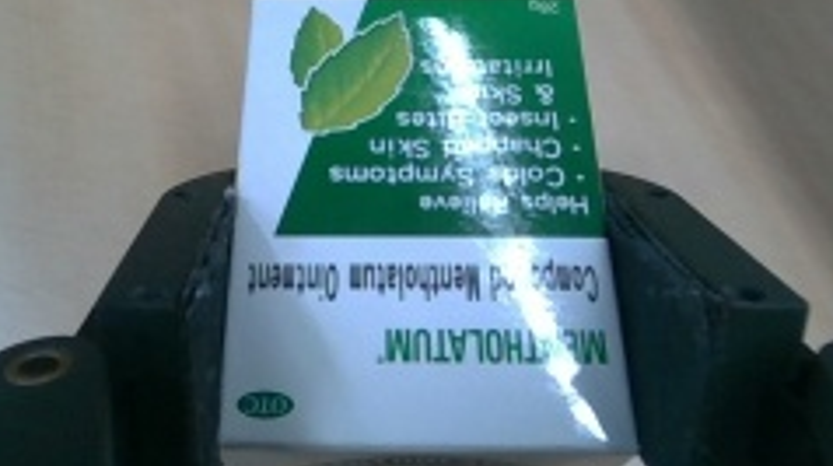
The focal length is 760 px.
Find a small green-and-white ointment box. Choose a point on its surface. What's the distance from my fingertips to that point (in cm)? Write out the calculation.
Where the fingertips would meet: pixel (405, 229), depth ≈ 11.2 cm
Small green-and-white ointment box: pixel (425, 352), depth ≈ 7.7 cm
Ahead = object depth - fingertip depth = 7.7 - 11.2 = -3.5 cm
Right of the fingertips ≈ -0.1 cm
Down from the fingertips ≈ 1.0 cm
Distance = √(ahead² + right² + down²) = √((-3.5)² + (-0.1)² + 1.0²) = 3.6 cm
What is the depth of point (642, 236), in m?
0.080
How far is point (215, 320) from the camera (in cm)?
7.7
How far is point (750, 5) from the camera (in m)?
0.159
